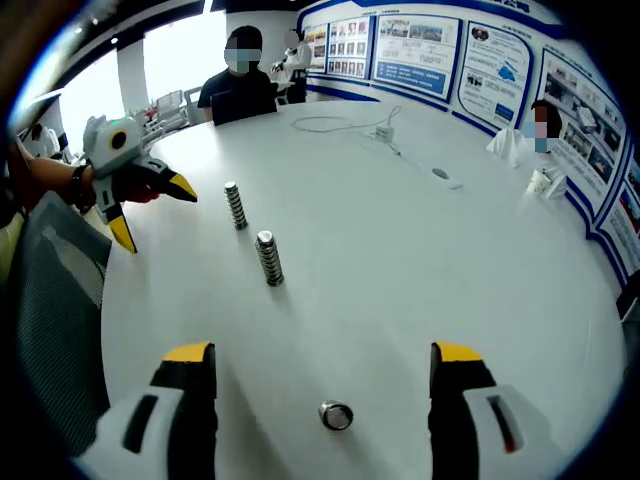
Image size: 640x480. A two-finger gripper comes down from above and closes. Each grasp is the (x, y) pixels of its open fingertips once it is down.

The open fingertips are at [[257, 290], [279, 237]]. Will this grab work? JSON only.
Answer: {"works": true}

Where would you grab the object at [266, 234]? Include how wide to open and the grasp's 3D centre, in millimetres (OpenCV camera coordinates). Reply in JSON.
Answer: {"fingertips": [[248, 259], [293, 264]], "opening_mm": 39, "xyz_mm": [-43, 12, 168]}

